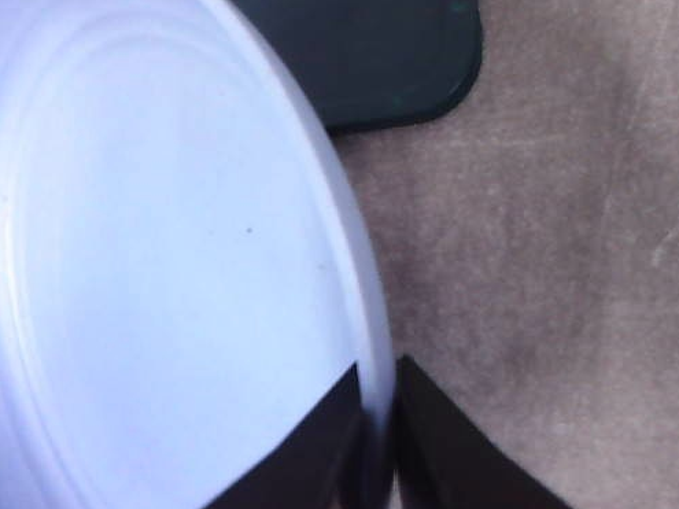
Question: Let me know whether the spot at pixel (172,417) is farther from the camera than 10 cm. (Y/N)
Answer: Y.

Question: how far is the blue plate at (139,255) from the spot at pixel (281,349) in real life
Answer: The segment joining the spot at pixel (281,349) and the blue plate at (139,255) has a length of 6.4 cm.

Question: Compare the depth of the blue plate at (139,255) and the spot at pixel (281,349). Which is farther?
Answer: Depth comparison of the blue plate at (139,255) and the spot at pixel (281,349): the farther is the blue plate at (139,255).

Question: Which one is less deep in the scene, the spot at pixel (69,254) or the spot at pixel (235,80)?
Answer: Measured from the camera, the closer of the spot at pixel (69,254) and the spot at pixel (235,80) is the spot at pixel (235,80).

